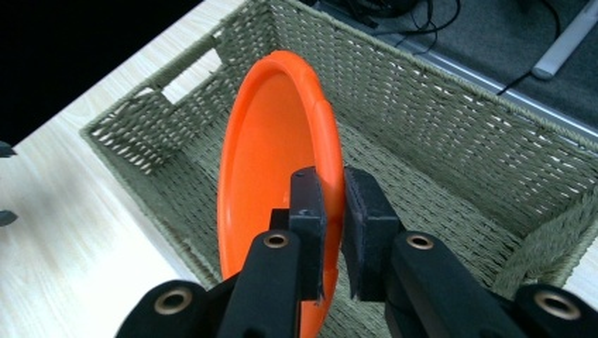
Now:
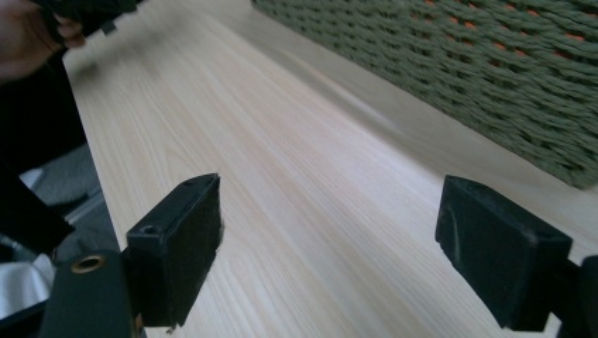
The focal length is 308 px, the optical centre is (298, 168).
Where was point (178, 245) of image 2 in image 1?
on the gripper
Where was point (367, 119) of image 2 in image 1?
out of view
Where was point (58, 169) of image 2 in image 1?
out of view
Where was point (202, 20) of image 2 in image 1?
[97, 187]
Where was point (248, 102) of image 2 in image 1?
hidden
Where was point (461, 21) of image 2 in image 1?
out of view
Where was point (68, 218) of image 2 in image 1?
out of view
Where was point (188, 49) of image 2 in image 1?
[86, 231]
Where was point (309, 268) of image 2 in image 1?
out of view
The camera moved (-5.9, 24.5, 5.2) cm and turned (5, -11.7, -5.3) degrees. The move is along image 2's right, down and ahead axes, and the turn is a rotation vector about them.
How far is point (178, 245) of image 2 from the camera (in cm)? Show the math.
Same point in image 1: it moves with the camera, so can't triangulate
Depth ≈ 6.9 cm
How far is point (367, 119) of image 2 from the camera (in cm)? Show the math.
Same point in image 1: out of view, so can't triangulate
Depth ≈ 23.4 cm
